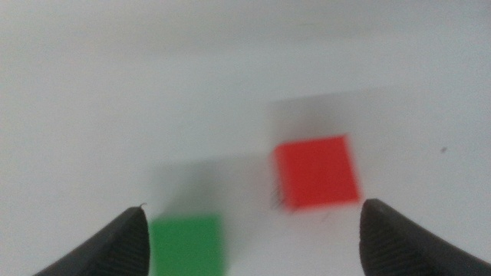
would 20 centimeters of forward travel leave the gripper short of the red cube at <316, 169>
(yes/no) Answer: no
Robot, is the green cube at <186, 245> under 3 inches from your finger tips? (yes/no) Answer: no
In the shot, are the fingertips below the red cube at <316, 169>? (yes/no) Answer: Yes.
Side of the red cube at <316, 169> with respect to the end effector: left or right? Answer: Right.
